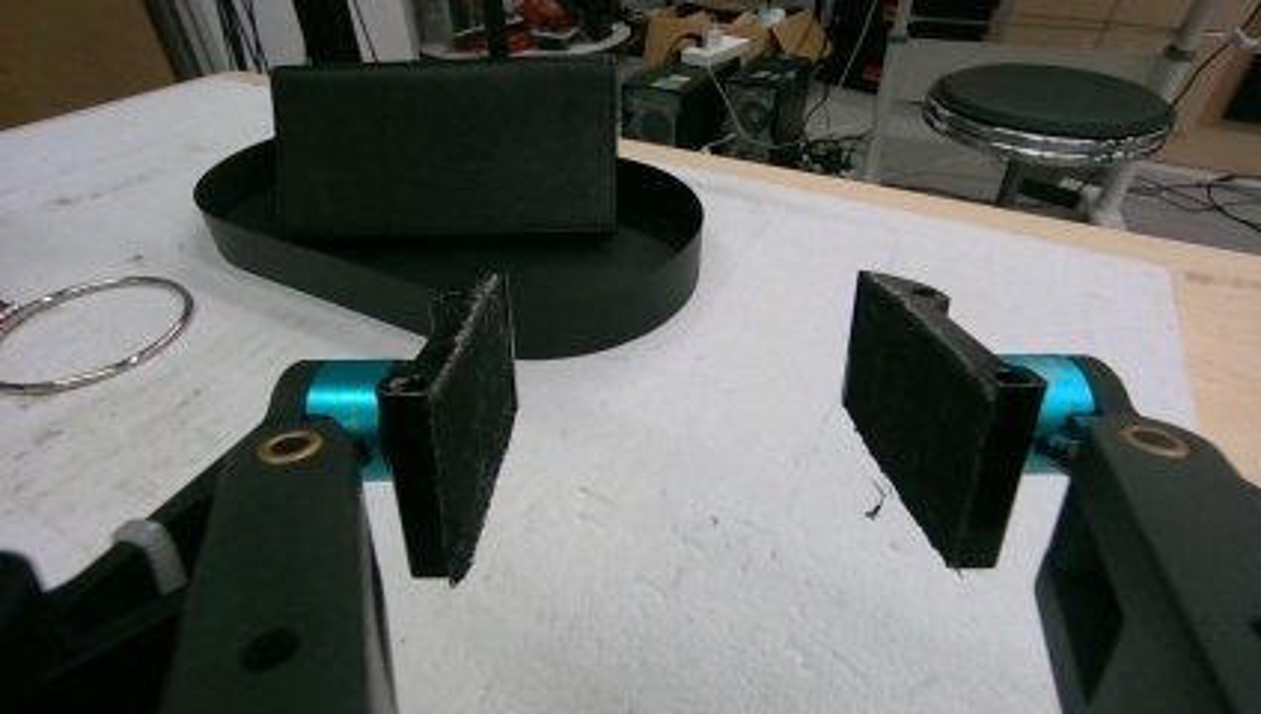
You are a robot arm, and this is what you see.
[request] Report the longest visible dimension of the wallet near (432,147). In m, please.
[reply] About 0.183 m.
